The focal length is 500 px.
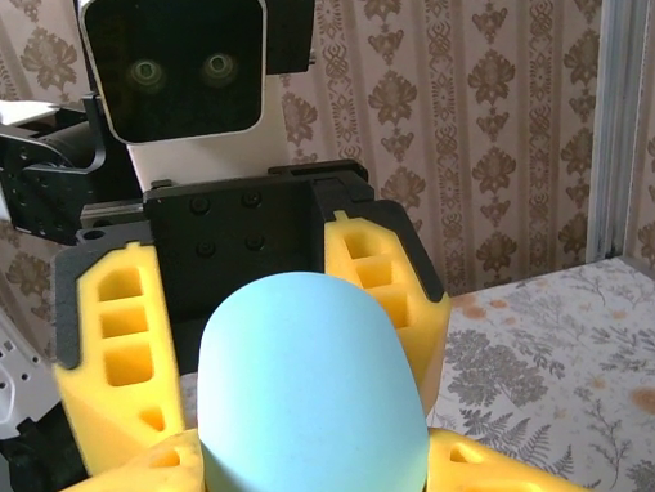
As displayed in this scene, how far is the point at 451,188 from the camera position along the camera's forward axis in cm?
77.4

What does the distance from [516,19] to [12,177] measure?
0.663 m

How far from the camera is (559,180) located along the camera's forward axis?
79.8 cm

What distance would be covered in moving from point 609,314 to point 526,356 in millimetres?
137

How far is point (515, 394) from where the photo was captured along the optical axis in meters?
0.556

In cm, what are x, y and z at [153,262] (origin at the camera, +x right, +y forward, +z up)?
(-4.5, 12.9, -0.4)

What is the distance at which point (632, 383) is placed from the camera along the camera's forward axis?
21.36 inches

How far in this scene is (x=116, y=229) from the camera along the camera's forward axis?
5.47 inches

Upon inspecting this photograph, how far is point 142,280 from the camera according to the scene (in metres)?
0.125

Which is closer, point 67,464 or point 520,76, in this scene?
point 67,464

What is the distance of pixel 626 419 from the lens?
0.501 m

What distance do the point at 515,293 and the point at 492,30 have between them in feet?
1.197

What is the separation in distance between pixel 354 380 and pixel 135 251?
7.4cm

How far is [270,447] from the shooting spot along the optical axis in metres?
0.079

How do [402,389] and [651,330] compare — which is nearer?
[402,389]

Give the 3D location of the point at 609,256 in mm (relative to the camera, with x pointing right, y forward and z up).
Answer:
(461, 836, -19)

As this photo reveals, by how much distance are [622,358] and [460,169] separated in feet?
1.102

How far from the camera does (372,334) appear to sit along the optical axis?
9.8 cm

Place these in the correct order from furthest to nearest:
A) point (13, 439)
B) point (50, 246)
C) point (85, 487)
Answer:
point (50, 246), point (13, 439), point (85, 487)

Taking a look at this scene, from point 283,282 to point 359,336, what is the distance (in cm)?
2.1

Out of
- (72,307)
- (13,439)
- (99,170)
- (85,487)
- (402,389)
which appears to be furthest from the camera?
(13,439)

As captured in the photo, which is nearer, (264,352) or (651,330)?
(264,352)

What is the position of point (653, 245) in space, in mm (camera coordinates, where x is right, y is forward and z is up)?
(484, 761, 0)
